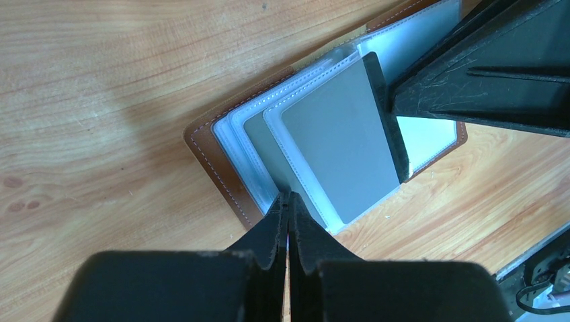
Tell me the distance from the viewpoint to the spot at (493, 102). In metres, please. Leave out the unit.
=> 0.137
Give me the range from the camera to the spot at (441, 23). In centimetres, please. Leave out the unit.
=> 14.9
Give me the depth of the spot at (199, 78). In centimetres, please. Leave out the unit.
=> 12.5
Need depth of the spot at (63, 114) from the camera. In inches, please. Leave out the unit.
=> 4.3
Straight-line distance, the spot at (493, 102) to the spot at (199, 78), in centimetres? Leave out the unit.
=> 13.6
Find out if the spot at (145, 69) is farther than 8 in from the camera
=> No
